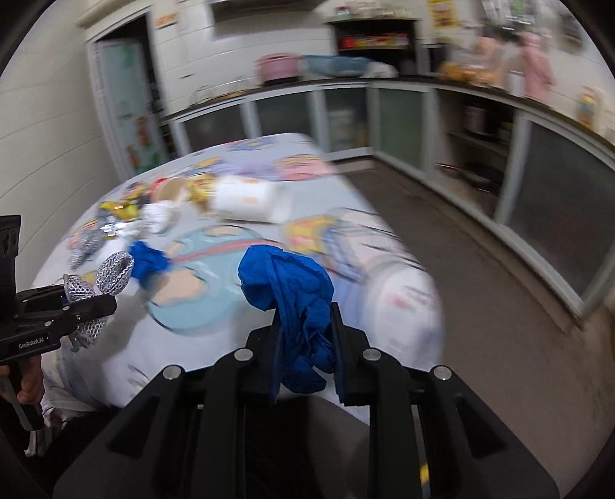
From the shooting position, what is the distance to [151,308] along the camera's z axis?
21.4 cm

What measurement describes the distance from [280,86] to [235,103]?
0.30 meters

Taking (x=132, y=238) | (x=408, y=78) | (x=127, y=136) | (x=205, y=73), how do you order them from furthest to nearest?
1. (x=127, y=136)
2. (x=205, y=73)
3. (x=408, y=78)
4. (x=132, y=238)

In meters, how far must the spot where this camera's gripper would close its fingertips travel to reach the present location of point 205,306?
0.14

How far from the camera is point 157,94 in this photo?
1830 millimetres

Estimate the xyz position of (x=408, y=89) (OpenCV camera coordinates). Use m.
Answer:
(0.576, -0.916, 1.032)

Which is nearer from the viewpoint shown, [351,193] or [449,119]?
[351,193]

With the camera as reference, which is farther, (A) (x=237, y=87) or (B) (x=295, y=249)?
(A) (x=237, y=87)

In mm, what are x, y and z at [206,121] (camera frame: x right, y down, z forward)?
(-649, -815, 1250)

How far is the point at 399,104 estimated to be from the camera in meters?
1.18

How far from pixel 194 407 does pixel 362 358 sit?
0.201 ft

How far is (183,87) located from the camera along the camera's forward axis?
140.5 centimetres

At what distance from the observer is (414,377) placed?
69 mm

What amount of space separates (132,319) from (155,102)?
2.83 m

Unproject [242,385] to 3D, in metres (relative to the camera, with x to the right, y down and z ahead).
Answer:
(-0.020, 0.043, 0.063)

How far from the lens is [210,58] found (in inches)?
52.61

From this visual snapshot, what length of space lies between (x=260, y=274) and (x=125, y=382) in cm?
22.2

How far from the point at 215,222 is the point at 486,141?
53.59 inches

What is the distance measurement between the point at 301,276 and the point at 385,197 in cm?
140.6

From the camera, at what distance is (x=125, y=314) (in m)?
0.21

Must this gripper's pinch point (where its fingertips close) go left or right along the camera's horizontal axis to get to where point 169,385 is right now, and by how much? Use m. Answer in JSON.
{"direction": "left", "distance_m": 0.044}

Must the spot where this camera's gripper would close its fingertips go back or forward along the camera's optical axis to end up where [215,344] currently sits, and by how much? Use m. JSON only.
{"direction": "forward", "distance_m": 0.066}

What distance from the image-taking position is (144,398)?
0.156ft

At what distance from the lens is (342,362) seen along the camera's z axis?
0.07 m

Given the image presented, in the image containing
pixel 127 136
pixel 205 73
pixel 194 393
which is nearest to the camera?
pixel 194 393

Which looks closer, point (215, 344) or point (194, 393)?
point (194, 393)

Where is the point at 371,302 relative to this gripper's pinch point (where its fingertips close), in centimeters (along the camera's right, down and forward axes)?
(6.2, 1.7, 9.5)
